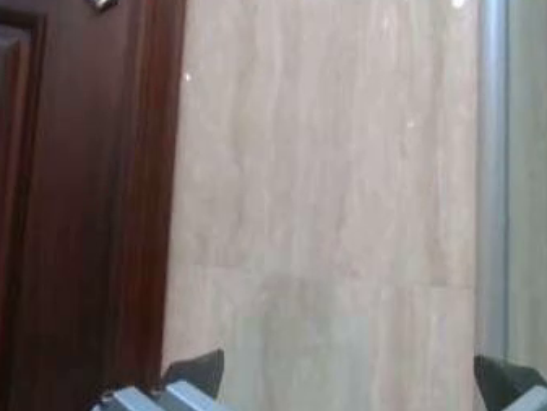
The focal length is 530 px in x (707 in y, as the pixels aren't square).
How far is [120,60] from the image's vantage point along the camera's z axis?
80.8cm

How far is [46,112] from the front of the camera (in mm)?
779

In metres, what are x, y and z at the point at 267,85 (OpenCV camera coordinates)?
(-0.006, -0.131, 0.766)

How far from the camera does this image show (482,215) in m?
0.83

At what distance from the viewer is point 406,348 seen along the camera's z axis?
79.0 cm

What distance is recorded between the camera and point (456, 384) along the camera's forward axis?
80.7cm

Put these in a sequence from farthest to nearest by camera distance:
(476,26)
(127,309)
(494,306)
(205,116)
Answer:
(476,26) > (494,306) > (205,116) > (127,309)

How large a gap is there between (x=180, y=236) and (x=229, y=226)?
0.07m

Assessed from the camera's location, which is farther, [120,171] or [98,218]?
[98,218]

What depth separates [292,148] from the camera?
0.77m

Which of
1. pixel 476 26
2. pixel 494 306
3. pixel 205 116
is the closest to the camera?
pixel 205 116

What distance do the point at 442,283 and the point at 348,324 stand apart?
169 mm

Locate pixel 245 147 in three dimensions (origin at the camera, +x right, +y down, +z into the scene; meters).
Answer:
(-0.036, -0.062, 0.750)

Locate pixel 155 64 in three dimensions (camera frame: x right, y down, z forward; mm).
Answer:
(-152, -140, 710)

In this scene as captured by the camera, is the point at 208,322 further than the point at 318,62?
No

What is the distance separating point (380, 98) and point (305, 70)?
12.5cm

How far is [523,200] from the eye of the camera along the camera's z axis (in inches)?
31.12

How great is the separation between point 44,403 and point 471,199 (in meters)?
0.68

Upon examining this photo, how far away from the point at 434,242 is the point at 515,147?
175 millimetres

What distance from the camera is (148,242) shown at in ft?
2.26

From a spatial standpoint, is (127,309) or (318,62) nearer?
(127,309)

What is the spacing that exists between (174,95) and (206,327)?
23.5cm

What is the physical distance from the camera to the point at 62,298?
76.6 centimetres
